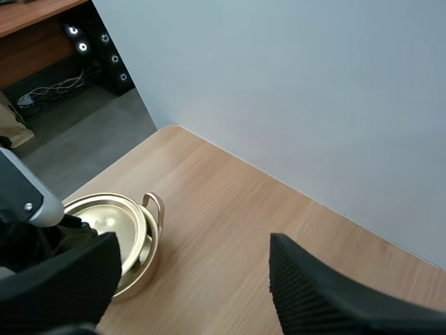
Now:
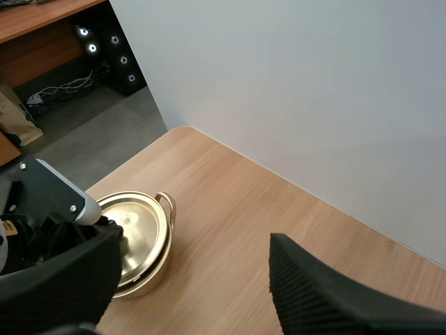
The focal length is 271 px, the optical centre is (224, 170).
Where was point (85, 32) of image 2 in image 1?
[74, 31]
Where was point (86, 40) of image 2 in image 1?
[76, 39]
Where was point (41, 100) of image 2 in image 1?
[32, 101]
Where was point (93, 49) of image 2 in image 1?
[84, 48]
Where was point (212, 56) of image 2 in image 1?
[196, 52]
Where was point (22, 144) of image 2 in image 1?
[13, 146]
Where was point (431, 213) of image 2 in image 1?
[424, 212]
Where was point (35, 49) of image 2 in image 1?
[23, 48]
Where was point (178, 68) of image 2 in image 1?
[163, 65]
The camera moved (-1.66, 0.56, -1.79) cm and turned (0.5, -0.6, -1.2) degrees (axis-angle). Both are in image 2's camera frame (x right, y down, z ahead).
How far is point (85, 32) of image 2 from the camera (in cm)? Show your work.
In image 1: (74, 31)
Lens distortion: small
Corrected for the turn = (74, 31) rotated by (-0.5, 0.6, 1.2) degrees = (81, 32)
Disparity in x = 81 - 85 = -4 px, too small to triangulate
Depth by eye ≈ 222.2 cm
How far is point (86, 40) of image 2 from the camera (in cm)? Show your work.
In image 1: (76, 39)
Lens distortion: small
Corrected for the turn = (76, 39) rotated by (-0.5, 0.6, 1.2) degrees = (83, 40)
Disparity in x = 83 - 86 = -3 px, too small to triangulate
Depth by eye ≈ 228.5 cm
